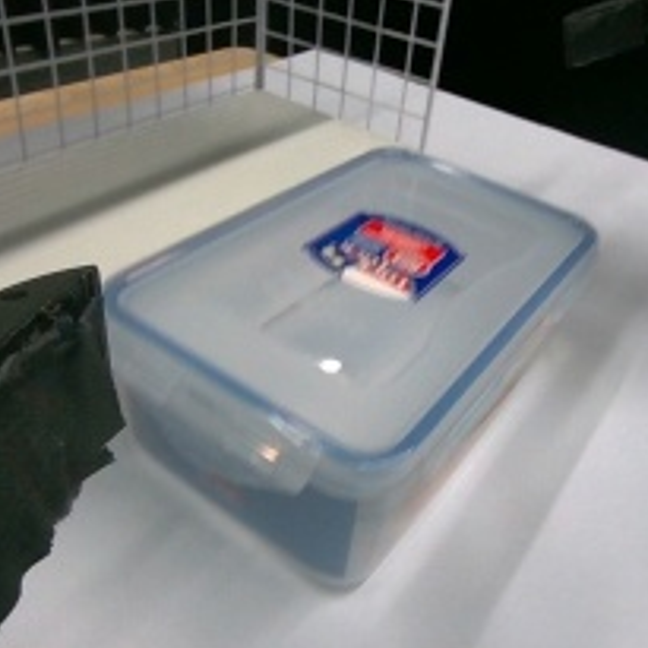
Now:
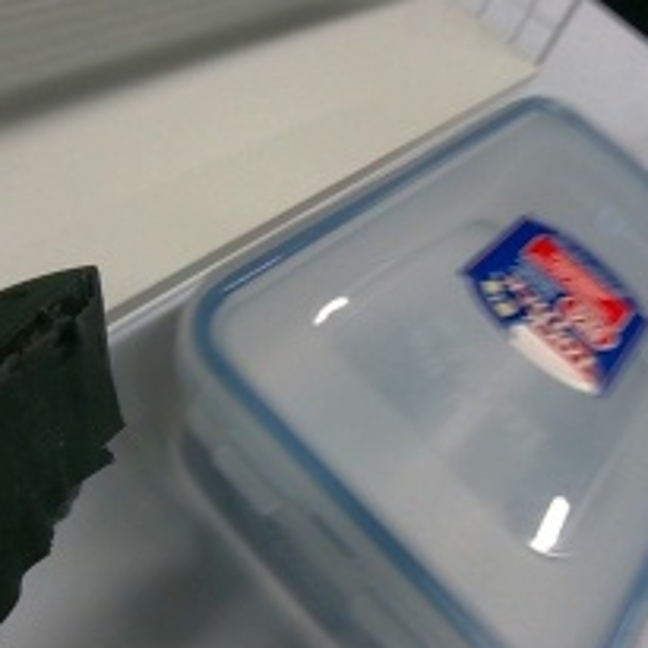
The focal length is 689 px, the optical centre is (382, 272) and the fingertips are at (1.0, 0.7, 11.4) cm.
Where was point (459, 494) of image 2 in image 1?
[297, 363]
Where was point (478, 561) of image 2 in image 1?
[309, 395]
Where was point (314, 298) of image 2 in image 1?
[194, 275]
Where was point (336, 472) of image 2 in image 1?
[202, 360]
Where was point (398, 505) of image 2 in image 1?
[248, 372]
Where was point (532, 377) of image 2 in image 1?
[357, 296]
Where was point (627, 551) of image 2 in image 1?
[435, 383]
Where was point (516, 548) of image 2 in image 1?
[341, 386]
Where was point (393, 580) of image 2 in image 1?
[245, 413]
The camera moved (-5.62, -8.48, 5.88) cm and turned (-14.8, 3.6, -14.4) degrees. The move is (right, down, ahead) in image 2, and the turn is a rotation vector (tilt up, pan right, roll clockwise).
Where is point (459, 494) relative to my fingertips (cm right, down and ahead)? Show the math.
Match in image 1: (297, 363)
Lens distortion: small
Corrected for the turn = (297, 363) rotated by (14.8, -3.6, 14.4) degrees = (255, 156)
Disparity in y = 156 - 494 = -338 px
Pixels from centre = 156 - 272 = -116 px
Depth = (focal length * move down - pixels from centre * move ahead) / disparity = (689 * (-8.48) - (-116) * 5.88) / (-338) = (-5842.72 - (-682.08)) / (-338) = -5160.64 / (-338) = 15.3 cm
Right of the camera = (x - centre x) * depth / focal length = (459 - 382) * 15.3 / 689 = 1.7 cm
Down from the camera = (y - centre y) * depth / focal length = (494 - 272) * 15.3 / 689 = 4.9 cm
Offset = (right, down, depth) - fingertips = (1.7, 4.9, 15.3) - (1.0, 0.7, 11.4) = (0.7, 4.2, 3.9) cm
If I closed now, would that point be between the fingertips? no
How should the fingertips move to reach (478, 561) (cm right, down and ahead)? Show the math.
Match in image 1: (309, 395)
Lens distortion: small
Corrected for the turn = (309, 395) rotated by (14.8, -3.6, 14.4) degrees = (260, 190)
Disparity in y = 190 - 561 = -371 px
Pixels from centre = 190 - 272 = -82 px
Depth = (focal length * move down - pixels from centre * move ahead) / disparity = (689 * (-8.48) - (-82) * 5.88) / (-371) = (-5842.72 - (-482.16)) / (-371) = -5360.56 / (-371) = 14.4 cm
Right of the camera = (x - centre x) * depth / focal length = (478 - 382) * 14.4 / 689 = 2.0 cm
Down from the camera = (y - centre y) * depth / focal length = (561 - 272) * 14.4 / 689 = 6.0 cm
Offset = (right, down, depth) - fingertips = (2.0, 6.0, 14.4) - (1.0, 0.7, 11.4) = (1.0, 5.3, 3.0) cm
If I closed now, would that point be between the fingertips? no
